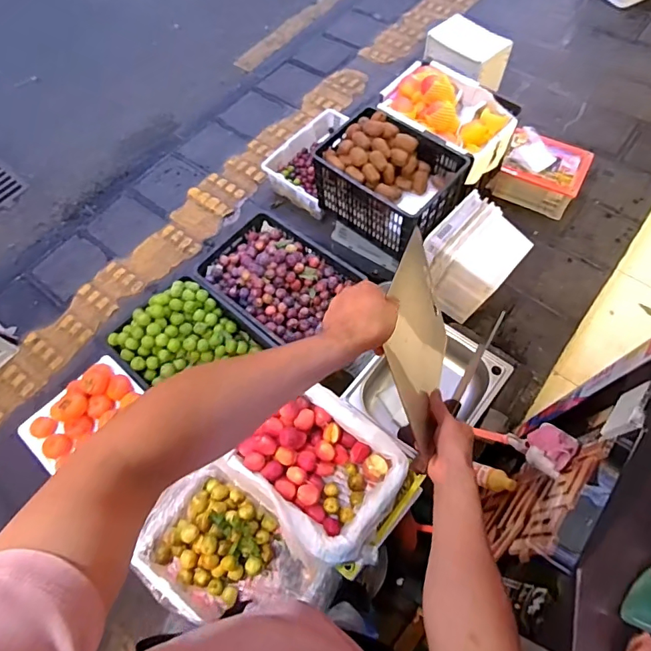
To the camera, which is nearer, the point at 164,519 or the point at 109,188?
the point at 164,519

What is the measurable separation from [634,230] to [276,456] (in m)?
1.695

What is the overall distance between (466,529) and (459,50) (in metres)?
2.065

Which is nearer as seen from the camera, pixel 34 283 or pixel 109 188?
pixel 34 283

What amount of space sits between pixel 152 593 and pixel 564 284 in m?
1.591

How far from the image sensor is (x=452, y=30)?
6.814ft

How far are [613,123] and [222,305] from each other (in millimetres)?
1958

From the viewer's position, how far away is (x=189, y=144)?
234.6 centimetres

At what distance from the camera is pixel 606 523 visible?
0.598 metres

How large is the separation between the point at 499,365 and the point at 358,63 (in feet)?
6.365

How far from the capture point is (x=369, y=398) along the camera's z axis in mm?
1449

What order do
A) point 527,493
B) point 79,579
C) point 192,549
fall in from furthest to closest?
point 192,549 → point 527,493 → point 79,579

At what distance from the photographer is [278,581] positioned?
1.053 meters

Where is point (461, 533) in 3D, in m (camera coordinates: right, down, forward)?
(0.161, 0.246, 0.540)

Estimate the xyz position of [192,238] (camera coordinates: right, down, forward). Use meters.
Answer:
(-0.615, -0.401, 2.111)

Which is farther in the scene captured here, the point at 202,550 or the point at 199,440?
the point at 202,550

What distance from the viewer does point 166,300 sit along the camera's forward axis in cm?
136.4

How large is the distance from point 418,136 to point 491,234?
46.7 centimetres

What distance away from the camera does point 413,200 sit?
5.375 feet

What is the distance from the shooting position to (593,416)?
0.875 meters

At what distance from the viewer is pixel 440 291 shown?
159.3 cm

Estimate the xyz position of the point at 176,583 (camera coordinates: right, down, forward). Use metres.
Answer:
(-0.340, 0.590, 1.041)

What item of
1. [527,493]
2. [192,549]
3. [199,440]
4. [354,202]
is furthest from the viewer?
[354,202]
